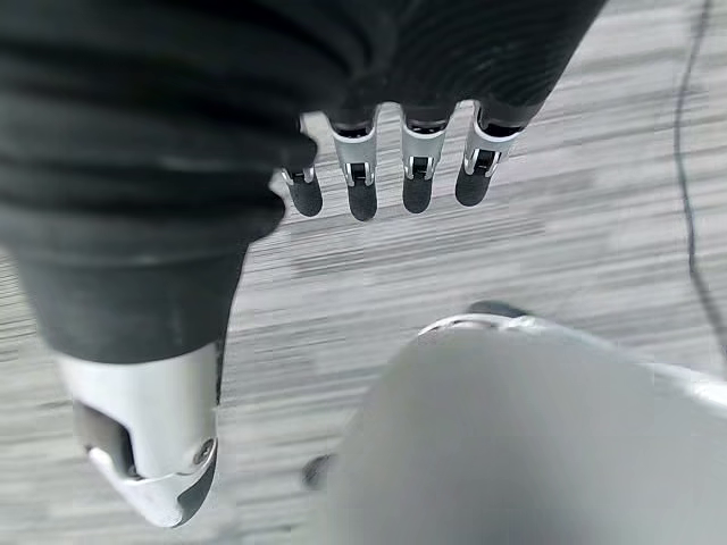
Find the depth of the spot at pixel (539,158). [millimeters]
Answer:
581mm.
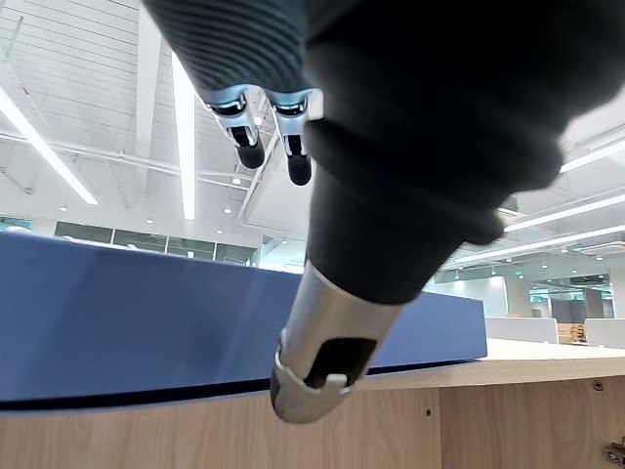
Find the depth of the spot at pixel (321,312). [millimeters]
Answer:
70mm.
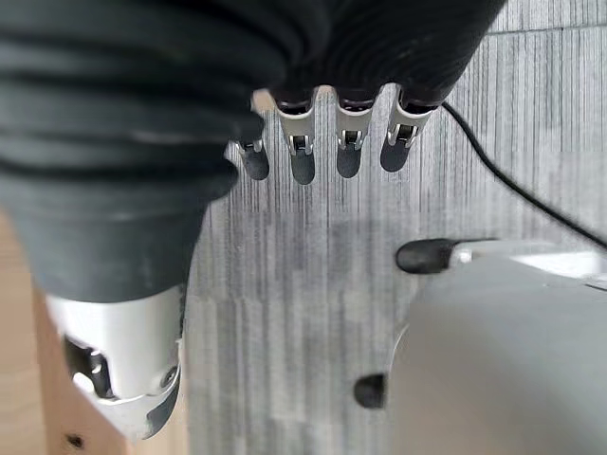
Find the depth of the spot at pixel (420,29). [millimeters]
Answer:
64mm.
